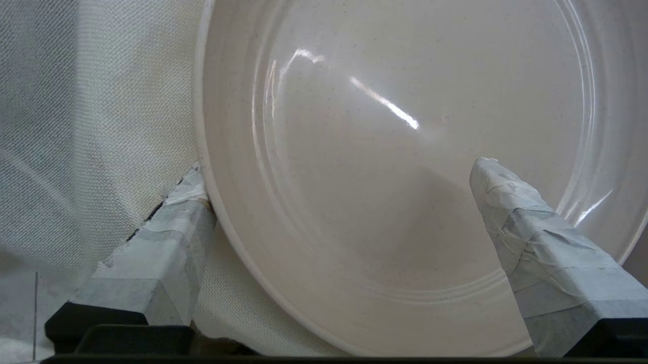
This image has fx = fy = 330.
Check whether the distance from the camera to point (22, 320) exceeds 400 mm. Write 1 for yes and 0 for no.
1
